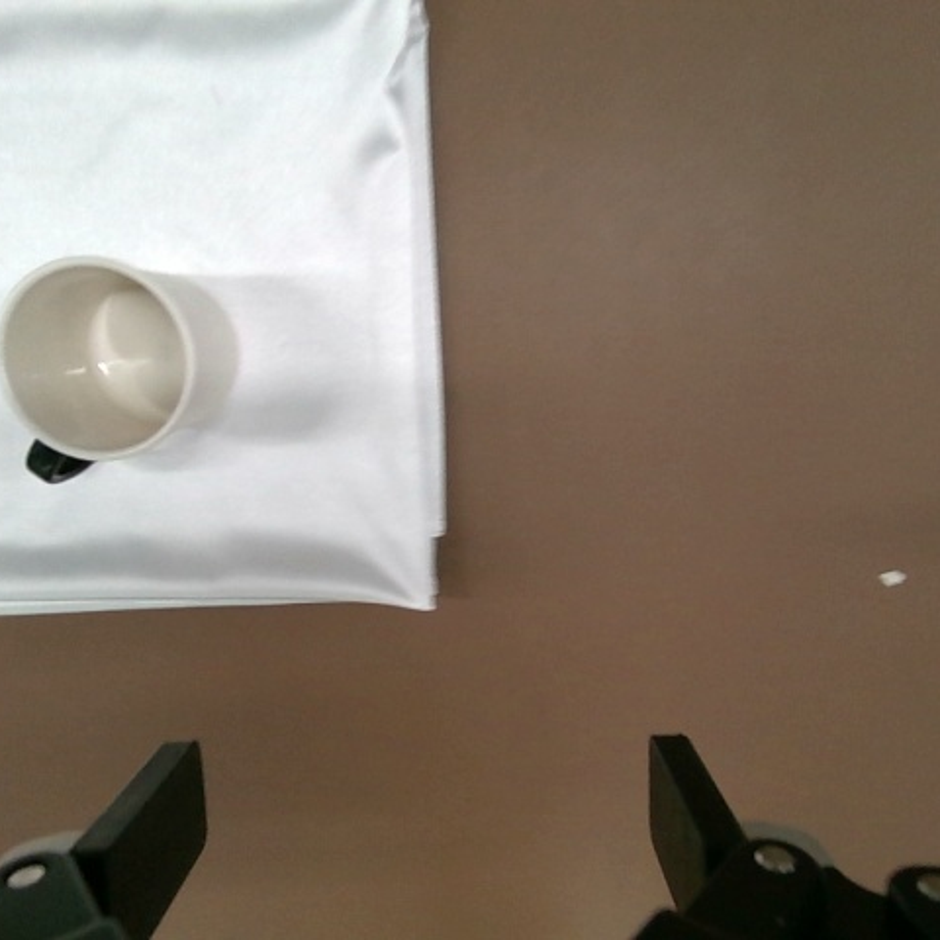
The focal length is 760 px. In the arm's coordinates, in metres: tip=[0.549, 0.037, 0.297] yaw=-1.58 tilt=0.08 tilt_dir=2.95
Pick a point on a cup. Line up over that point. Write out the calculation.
Cup: at (114, 351)
Where the gripper would land: (462, 480)
Offset right in the image ≈ -0.199 m
Offset up in the image ≈ 0.078 m
Image right, in the arm's axes = (cos(yaw), sin(yaw)) = (cos(-1.58), sin(-1.58)) = (-0.009, -1.000)
Image up, in the arm's axes = (-sin(yaw), cos(yaw)) = (1.000, -0.009)
Move = offset right × image right + offset up × image up = -0.199 × (-0.009, -1.000) + 0.078 × (1.000, -0.009) = (0.080, 0.198) m
Goal = tip + move = (0.549, 0.037) + (0.080, 0.198) = (0.629, 0.235) m
Length of the move = √(0.080² + 0.198²) = 0.214 m
Lined up before the move (within 0.02 m)? 0.214 ≥ 0.02, so no
